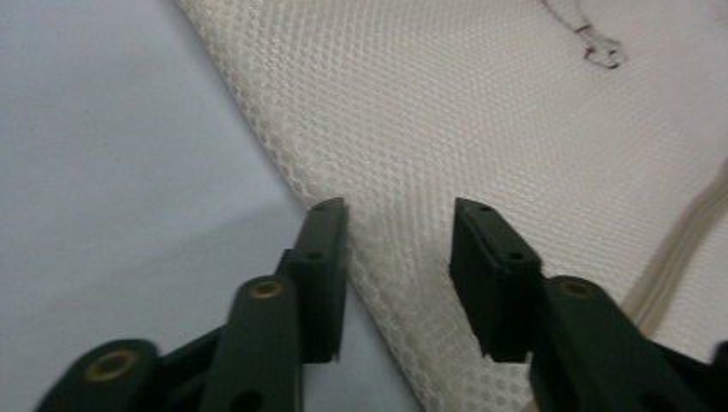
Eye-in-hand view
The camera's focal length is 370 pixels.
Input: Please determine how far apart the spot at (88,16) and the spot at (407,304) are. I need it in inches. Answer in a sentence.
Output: That's roughly 5.2in.
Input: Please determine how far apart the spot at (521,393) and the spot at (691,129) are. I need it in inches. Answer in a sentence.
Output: That's roughly 8.4in.
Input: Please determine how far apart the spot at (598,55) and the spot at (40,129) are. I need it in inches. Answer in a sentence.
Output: That's roughly 9.9in.
